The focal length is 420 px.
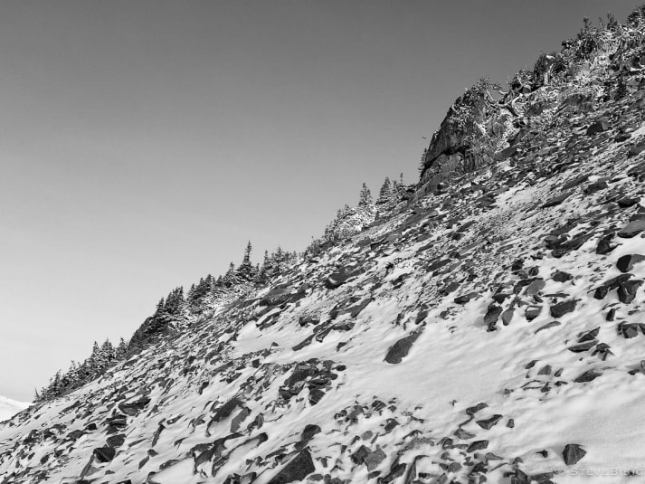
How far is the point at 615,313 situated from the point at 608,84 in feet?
106

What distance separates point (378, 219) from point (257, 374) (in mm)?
24884

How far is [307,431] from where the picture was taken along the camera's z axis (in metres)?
9.41

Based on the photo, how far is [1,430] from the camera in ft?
87.4

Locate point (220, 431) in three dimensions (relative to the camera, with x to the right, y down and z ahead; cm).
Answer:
(-281, 522, 1142)

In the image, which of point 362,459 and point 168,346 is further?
point 168,346

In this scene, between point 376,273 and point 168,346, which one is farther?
point 168,346

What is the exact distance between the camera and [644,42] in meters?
34.9

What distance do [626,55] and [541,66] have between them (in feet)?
31.6

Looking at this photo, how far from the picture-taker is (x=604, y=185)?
15.8m

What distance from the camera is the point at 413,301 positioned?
14.8 m

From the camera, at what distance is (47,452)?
15432 mm

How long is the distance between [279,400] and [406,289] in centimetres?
703

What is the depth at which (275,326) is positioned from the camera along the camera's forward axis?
811 inches

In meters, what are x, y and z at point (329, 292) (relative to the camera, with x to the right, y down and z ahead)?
(0.36, 2.58, 21.21)

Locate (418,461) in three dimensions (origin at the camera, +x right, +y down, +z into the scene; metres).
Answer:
(1.63, 3.76, 7.13)

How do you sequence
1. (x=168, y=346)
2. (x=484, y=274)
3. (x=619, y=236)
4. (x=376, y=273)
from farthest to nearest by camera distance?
1. (x=168, y=346)
2. (x=376, y=273)
3. (x=484, y=274)
4. (x=619, y=236)

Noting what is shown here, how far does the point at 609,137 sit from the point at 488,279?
15.0 m

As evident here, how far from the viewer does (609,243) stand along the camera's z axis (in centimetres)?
1139

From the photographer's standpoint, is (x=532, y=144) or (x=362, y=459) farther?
(x=532, y=144)

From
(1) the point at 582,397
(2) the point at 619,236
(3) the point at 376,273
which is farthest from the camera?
(3) the point at 376,273

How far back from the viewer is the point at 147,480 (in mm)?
9786

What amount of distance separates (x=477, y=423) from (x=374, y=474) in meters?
2.06
